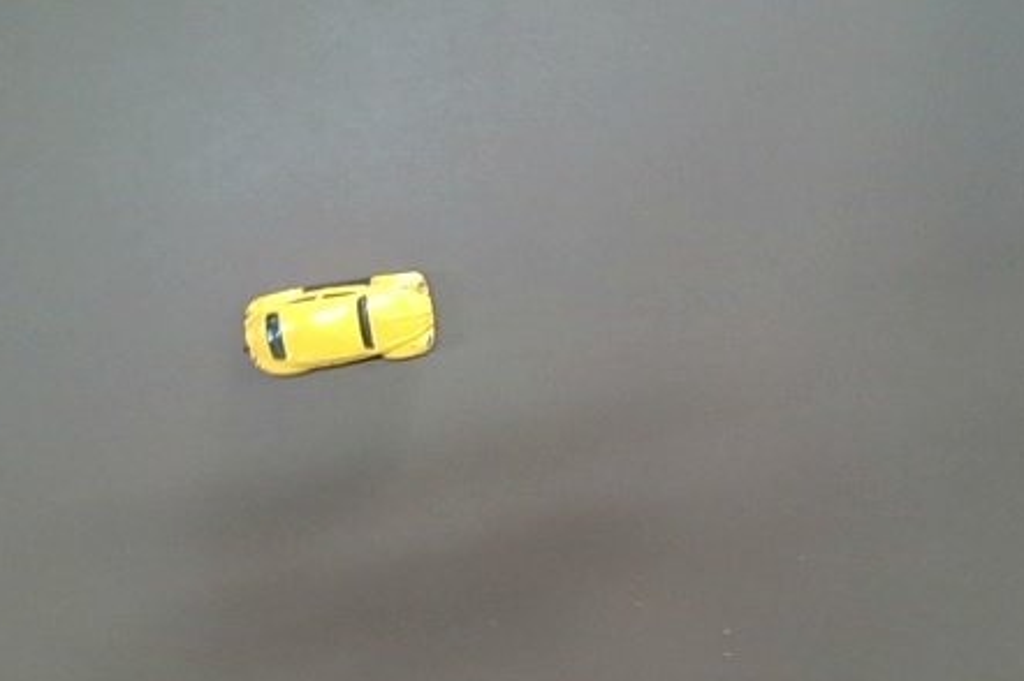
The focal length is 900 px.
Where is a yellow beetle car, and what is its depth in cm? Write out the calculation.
Pixel: (302, 330)
Endpoints: (247, 338), (435, 310)
Size in pixels = sqrt((435 - 247)^2 + (338 - 310)^2) = 190 px
Physical size: about 10.4 cm
Depth = focal length * physical size / size in pixels = 900 * 10.4 / 190 = 49.3 cm
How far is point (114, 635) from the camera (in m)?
0.548
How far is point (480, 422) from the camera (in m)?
0.533
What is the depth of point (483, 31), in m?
0.489
